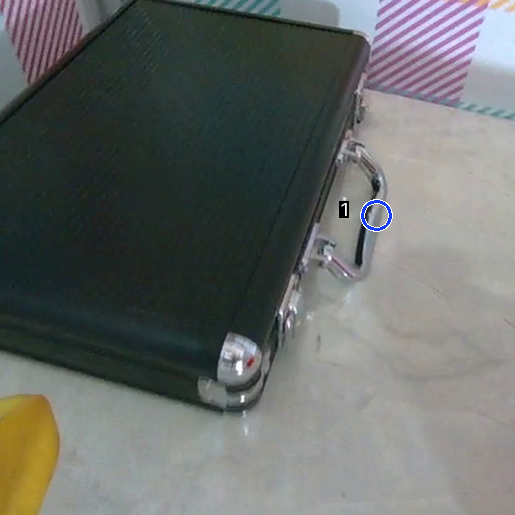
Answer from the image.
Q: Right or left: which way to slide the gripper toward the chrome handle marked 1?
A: Right.
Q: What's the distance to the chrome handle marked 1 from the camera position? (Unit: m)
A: About 0.357 m.
